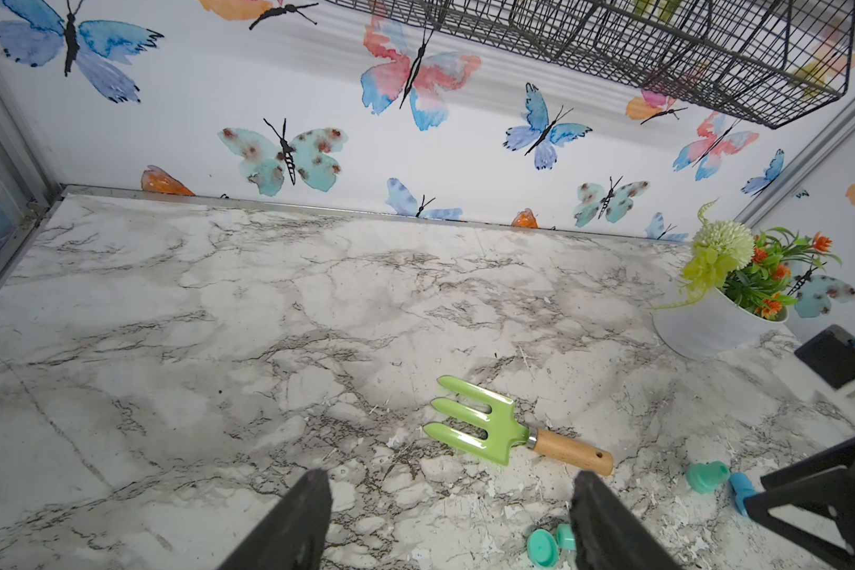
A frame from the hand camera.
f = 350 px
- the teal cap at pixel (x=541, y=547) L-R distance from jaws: 8.3 cm right
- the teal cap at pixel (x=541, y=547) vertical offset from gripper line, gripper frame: 24.3 cm down
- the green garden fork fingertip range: 29.0 cm
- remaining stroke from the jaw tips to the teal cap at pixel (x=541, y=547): 11.5 cm
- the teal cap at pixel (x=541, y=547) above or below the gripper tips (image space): below
